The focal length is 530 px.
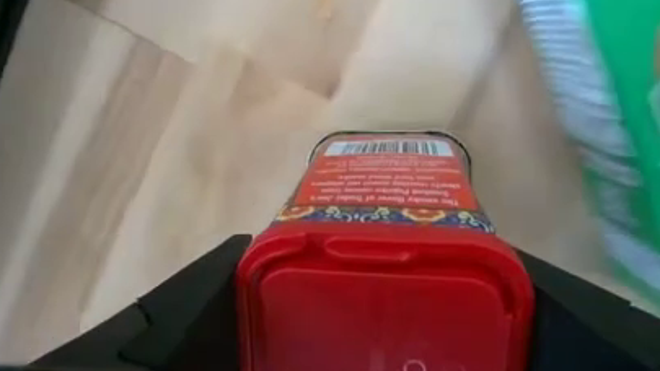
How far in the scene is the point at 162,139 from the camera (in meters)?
0.169

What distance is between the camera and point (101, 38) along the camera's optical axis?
159 mm

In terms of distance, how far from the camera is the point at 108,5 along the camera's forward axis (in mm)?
156

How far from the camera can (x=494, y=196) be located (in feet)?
0.578

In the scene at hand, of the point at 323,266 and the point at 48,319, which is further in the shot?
the point at 48,319

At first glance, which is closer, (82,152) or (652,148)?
(652,148)

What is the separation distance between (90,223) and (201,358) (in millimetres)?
123

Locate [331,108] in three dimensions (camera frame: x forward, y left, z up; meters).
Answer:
(0.167, 0.000, 0.025)

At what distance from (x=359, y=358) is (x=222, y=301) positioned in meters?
0.023

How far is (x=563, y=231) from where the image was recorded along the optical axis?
180mm

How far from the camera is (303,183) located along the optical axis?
0.105 meters

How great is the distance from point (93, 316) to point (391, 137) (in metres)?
0.126

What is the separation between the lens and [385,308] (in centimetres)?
8.0

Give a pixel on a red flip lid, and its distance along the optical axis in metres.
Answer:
(383,275), 0.079 metres

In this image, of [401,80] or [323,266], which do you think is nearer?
[323,266]

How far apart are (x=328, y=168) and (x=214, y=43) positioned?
0.071m

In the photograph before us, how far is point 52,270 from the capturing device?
182 mm

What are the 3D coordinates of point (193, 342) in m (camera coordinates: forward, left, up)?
(0.069, 0.018, -0.020)
